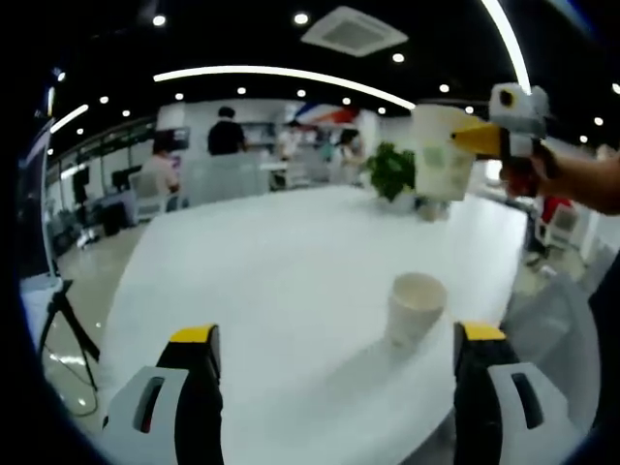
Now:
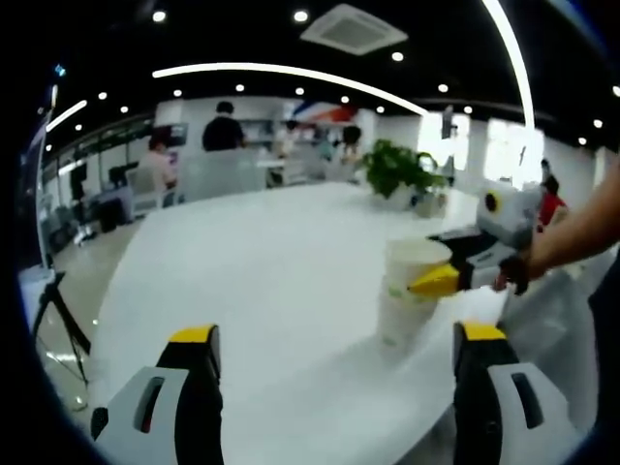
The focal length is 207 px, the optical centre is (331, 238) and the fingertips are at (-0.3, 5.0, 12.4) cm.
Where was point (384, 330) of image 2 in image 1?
[392, 333]
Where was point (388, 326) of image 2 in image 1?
[396, 328]
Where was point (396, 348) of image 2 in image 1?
[402, 349]
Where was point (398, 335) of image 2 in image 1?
[405, 337]
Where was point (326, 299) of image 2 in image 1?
[333, 304]
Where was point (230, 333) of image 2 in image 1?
[231, 336]
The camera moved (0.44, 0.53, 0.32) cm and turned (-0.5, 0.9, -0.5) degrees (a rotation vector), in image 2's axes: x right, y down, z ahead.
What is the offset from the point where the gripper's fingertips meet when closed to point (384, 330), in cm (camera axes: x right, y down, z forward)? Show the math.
Same point in image 1: (392, 333)
Lens distortion: too large to triangulate
Depth ≈ 23.0 cm
Right of the camera ≈ 6.5 cm
Down from the camera ≈ 11.3 cm
From the fingertips = (right, down, depth) - fingertips = (6.5, 11.3, 23.0) - (-0.3, 5.0, 12.4) = (6.8, 6.3, 10.6) cm
Between the fingers? no
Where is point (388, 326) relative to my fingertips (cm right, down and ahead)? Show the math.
Same point in image 1: (396, 328)
Lens distortion: small
Without the rotation = (396, 328) rotated by (0.5, -0.9, 0.5) degrees = (391, 326)
Parallax in x = 391 - 388 = 3 px, too small to triangulate
Depth ≈ 22.0 cm
Right of the camera ≈ 6.7 cm
Down from the camera ≈ 10.2 cm
From the fingertips = (right, down, depth) - fingertips = (6.7, 10.2, 22.0) - (-0.3, 5.0, 12.4) = (7.0, 5.2, 9.6) cm
Between the fingers? no
